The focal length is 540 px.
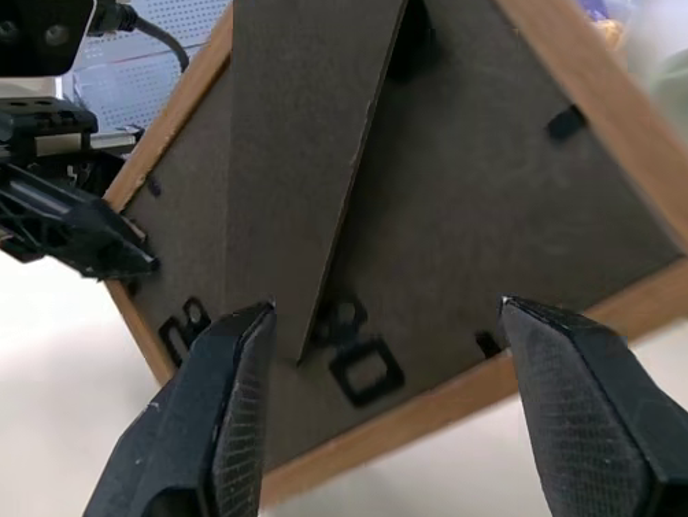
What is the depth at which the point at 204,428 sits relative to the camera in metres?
0.062

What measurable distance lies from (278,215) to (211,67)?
5.0 cm

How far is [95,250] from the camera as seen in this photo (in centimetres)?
17.6

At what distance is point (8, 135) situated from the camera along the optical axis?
17.6cm

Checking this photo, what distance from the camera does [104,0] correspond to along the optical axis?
0.218 metres

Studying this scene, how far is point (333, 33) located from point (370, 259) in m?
0.050

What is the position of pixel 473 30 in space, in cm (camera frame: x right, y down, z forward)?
(2.5, -4.4, 10.4)

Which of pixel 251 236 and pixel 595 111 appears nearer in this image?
pixel 595 111

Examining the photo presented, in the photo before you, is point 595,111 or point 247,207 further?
point 247,207

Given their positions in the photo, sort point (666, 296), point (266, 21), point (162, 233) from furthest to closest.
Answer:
point (162, 233) > point (266, 21) > point (666, 296)

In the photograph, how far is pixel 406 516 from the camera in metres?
0.233

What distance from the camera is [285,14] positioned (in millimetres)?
118

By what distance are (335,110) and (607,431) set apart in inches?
3.18

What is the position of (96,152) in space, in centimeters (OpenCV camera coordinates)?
(-9.9, -4.2, 21.5)

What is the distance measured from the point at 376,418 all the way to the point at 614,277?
2.68 inches

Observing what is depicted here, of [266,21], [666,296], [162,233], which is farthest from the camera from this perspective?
[162,233]

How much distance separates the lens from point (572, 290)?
3.86 inches

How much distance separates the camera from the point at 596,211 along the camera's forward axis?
0.311 ft

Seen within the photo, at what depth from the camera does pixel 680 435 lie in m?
0.062

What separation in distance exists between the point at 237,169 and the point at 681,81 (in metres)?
0.352

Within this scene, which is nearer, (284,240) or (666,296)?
(666,296)

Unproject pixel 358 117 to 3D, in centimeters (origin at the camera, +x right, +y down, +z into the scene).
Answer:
(0.3, -2.9, 11.3)
